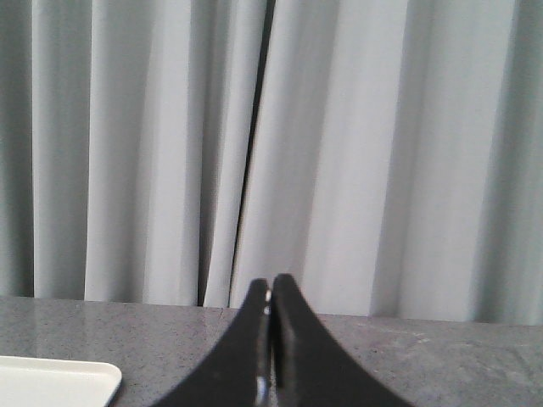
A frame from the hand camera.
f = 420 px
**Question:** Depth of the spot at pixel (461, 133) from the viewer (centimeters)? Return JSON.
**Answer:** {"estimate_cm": 67.8}

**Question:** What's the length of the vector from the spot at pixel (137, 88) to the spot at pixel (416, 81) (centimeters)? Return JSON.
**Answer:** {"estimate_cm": 44.8}

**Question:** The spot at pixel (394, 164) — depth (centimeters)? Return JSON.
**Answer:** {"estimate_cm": 67.0}

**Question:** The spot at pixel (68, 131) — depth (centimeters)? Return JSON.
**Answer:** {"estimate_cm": 69.0}

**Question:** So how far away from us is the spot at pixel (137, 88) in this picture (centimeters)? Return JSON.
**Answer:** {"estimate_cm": 68.2}

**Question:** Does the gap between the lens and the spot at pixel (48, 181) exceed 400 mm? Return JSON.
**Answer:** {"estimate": true}

